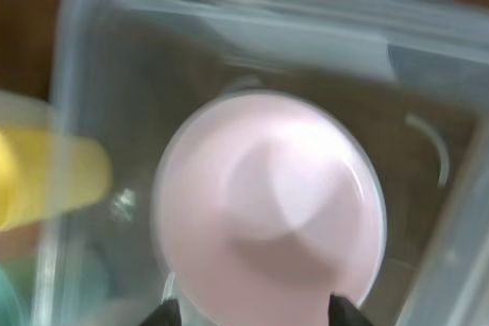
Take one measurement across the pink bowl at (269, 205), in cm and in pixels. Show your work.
Real size: about 12.6 cm
Edge pixels: (185, 293), (352, 140)
Size in pixels = sqrt((352 - 185)^2 + (293 - 140)^2) = 226 px
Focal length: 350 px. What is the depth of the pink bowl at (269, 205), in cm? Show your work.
Depth = focal length * real size / size in pixels = 350 * 12.6 / 226 = 19.5 cm
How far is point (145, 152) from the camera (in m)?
0.279
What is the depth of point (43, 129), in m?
0.266
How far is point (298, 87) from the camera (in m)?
0.207
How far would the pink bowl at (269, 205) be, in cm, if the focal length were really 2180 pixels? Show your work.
Depth = focal length * real size / size in pixels = 2180 * 12.6 / 226 = 121.5 cm
